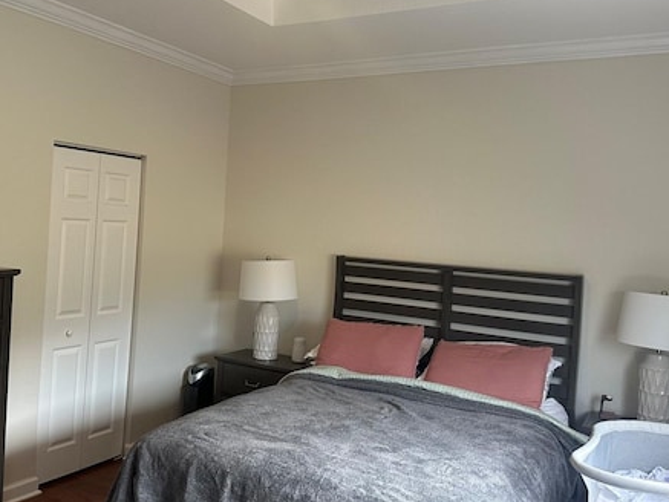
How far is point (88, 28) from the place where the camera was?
359cm

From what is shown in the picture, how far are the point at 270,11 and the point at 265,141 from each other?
1235 mm

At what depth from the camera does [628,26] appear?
3.45 metres

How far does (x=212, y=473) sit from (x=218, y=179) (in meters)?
2.68

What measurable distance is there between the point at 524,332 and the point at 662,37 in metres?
1.67

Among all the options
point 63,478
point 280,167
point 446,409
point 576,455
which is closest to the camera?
point 576,455

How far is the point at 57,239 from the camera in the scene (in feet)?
11.9

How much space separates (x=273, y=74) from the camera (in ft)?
15.2

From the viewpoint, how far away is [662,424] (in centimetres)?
300

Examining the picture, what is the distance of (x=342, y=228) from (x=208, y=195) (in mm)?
978

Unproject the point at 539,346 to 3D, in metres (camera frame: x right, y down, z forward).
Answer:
(1.08, 0.50, 3.78)

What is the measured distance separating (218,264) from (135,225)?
830mm

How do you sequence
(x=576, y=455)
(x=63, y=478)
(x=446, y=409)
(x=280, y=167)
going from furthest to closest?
(x=280, y=167) > (x=63, y=478) > (x=446, y=409) > (x=576, y=455)

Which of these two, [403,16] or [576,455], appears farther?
[403,16]

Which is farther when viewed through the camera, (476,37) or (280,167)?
(280,167)

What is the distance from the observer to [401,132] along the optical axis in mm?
4263

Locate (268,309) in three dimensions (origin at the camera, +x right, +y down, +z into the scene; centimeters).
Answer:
(-42, 37, 434)

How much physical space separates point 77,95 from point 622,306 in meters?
3.02

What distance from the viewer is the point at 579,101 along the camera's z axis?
381cm

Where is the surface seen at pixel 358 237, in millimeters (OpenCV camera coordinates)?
(152, -85, 4400)

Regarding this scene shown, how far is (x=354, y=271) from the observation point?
4.36 meters

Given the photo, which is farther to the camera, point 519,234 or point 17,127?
point 519,234

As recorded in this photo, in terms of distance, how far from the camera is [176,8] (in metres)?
3.35
